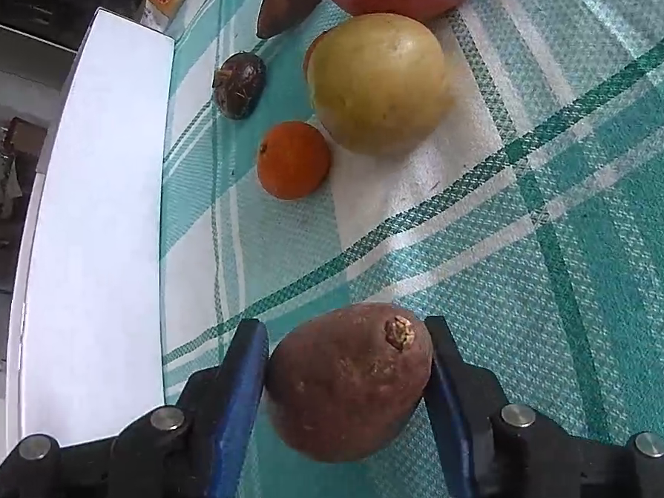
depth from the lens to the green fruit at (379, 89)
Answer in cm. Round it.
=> 13 cm
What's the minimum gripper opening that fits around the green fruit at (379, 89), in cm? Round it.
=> 4 cm
